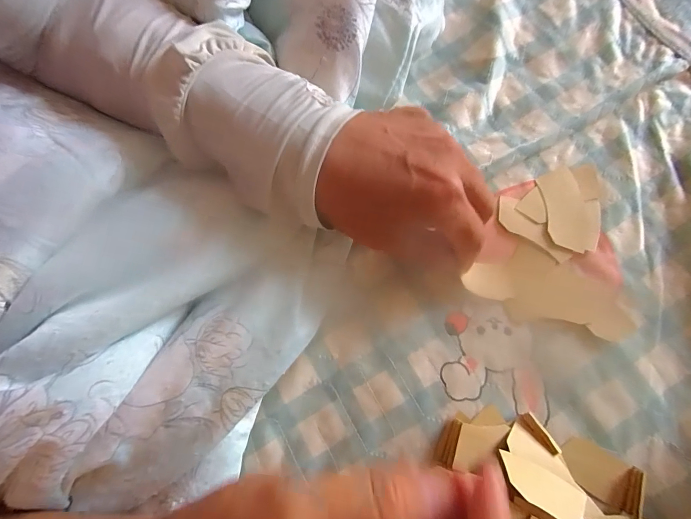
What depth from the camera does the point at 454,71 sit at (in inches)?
11.02

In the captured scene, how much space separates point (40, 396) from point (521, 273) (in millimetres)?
277

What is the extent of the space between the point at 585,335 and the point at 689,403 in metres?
0.07

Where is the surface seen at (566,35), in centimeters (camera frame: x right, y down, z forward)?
(17.4, -17.6, 28.1)

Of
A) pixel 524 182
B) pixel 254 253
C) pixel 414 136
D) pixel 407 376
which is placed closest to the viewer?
pixel 414 136

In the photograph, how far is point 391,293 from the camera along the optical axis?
242mm

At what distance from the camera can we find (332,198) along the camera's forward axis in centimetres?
18.6

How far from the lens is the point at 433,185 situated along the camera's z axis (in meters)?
0.17

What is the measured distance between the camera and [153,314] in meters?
0.18

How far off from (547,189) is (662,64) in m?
0.13

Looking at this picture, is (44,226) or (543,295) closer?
(44,226)

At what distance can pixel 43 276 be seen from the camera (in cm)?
18.4

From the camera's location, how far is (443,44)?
0.29 metres

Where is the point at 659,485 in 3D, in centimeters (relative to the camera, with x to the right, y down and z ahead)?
(18.1, 13.0, 20.5)

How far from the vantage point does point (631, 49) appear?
10.81 inches

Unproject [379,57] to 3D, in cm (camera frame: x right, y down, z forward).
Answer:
(2.2, -13.0, 23.1)

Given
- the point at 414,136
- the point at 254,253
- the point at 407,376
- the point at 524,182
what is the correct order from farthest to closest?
the point at 524,182 → the point at 407,376 → the point at 254,253 → the point at 414,136

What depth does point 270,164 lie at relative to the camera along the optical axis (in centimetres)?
19.5

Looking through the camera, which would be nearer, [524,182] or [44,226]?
[44,226]

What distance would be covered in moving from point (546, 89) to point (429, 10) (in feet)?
0.36

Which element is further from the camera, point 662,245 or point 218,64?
point 662,245

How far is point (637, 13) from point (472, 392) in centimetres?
31.4

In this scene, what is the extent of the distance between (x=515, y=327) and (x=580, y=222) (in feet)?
0.29
